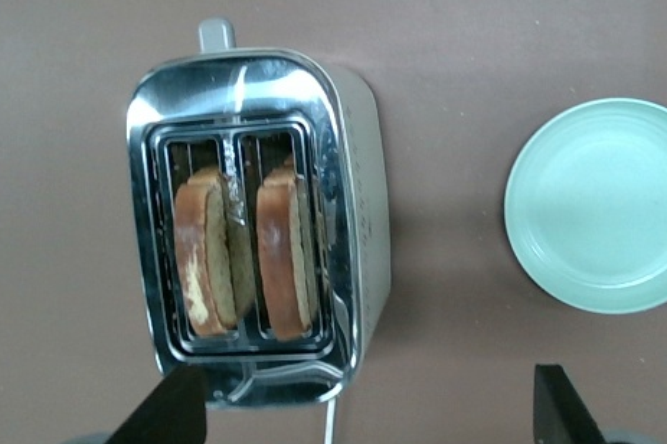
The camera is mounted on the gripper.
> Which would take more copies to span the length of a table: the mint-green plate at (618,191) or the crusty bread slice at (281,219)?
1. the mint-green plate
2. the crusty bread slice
2
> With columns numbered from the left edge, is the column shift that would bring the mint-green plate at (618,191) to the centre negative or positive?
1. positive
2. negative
2
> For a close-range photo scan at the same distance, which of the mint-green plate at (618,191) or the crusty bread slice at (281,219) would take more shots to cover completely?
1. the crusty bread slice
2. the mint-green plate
2
